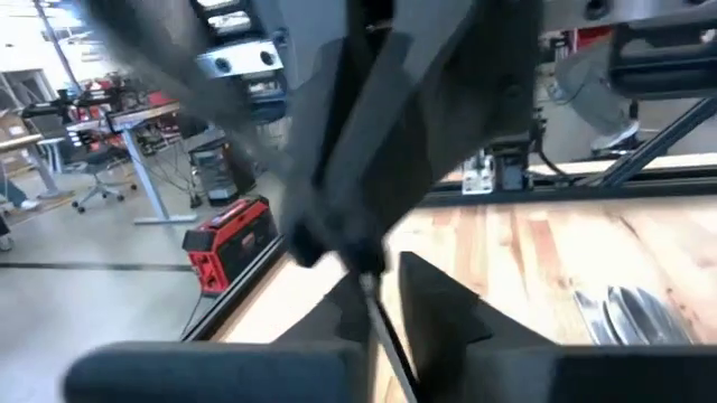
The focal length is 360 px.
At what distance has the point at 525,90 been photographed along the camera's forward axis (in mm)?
98

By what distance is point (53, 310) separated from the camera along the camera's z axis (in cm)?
222.1

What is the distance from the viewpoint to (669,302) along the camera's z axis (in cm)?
36.4

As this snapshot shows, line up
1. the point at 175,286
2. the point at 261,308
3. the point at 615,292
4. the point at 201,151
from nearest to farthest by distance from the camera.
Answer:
1. the point at 615,292
2. the point at 261,308
3. the point at 175,286
4. the point at 201,151

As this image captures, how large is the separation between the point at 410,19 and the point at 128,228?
3.939m

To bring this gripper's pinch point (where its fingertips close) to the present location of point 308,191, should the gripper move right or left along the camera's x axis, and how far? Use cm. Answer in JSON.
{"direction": "left", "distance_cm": 2.1}

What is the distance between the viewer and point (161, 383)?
1.38 inches

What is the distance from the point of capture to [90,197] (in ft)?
13.886

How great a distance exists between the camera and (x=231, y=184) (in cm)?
347.3

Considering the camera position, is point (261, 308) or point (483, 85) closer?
point (483, 85)

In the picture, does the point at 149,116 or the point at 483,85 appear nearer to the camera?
the point at 483,85

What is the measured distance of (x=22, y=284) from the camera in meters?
2.626

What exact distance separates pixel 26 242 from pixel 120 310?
7.490ft

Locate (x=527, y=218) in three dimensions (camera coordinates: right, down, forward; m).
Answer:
(0.262, 0.022, 0.571)

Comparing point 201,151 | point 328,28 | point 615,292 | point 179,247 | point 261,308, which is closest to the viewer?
point 328,28

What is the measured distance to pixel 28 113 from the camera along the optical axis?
3295mm

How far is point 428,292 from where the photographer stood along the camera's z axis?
7.7 cm

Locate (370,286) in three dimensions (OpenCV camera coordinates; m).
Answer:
(0.002, 0.018, 0.080)

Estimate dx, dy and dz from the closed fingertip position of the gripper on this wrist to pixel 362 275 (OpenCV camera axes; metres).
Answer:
(-0.010, -0.003, -0.027)

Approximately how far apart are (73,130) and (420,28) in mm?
4082

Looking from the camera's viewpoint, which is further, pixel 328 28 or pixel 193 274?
pixel 193 274

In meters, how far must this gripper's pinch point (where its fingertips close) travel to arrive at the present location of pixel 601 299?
0.379

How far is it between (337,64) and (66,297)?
3048 millimetres

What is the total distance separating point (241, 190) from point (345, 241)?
12.017 ft

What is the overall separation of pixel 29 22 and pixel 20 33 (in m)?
0.132

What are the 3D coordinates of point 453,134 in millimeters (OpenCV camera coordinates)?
(26, -20, 103)

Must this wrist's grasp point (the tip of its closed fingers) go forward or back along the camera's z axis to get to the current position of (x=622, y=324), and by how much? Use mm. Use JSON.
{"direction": "forward", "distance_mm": 240}
